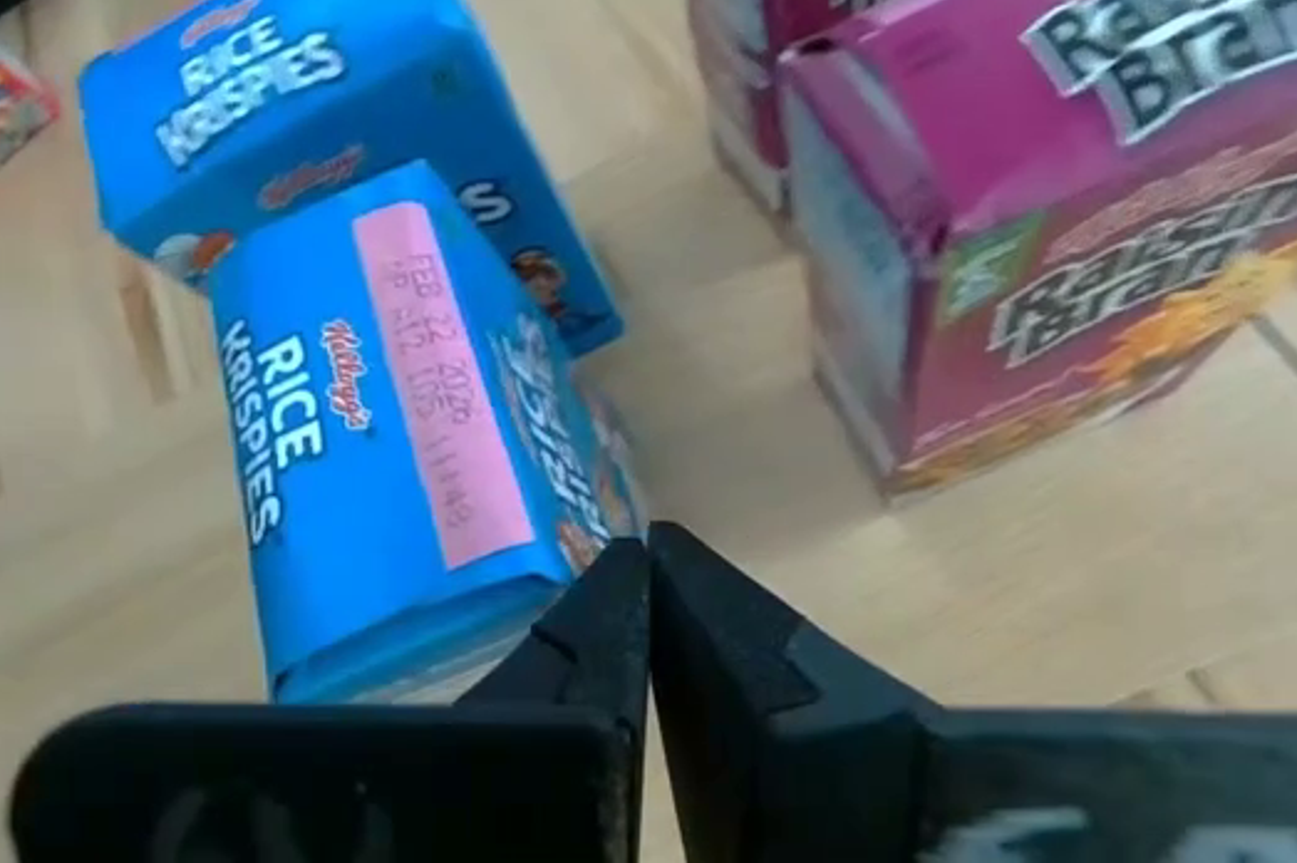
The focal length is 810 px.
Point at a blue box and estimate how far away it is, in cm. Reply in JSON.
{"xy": [311, 83], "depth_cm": 13.3}
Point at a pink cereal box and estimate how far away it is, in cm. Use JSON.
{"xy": [1065, 142], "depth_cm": 9.1}
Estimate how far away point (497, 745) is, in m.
0.036
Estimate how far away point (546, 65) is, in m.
0.343
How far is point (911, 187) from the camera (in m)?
0.095
